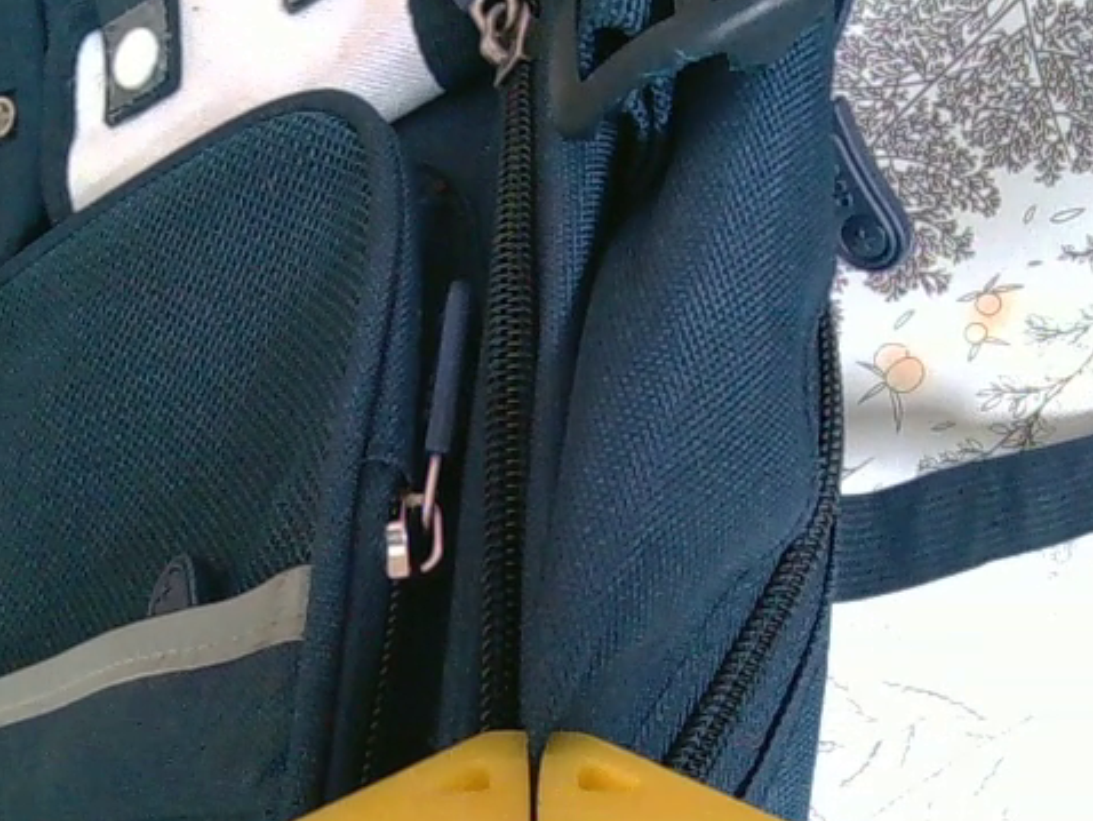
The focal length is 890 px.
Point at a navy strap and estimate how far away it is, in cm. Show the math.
Pixel: (961, 517)
Opposite edges: (992, 460), (1019, 553)
Apparent size = √((1019 − 992)² + (553 − 460)²) = 97 px
True size ≈ 2.6 cm
Distance from the camera = focal length × true size ÷ apparent size = 890 × 2.6 ÷ 97 = 23.9 cm
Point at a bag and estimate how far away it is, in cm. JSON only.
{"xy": [174, 460], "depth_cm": 16.1}
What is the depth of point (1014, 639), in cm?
23.8
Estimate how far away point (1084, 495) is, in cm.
23.7
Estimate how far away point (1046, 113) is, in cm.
25.2
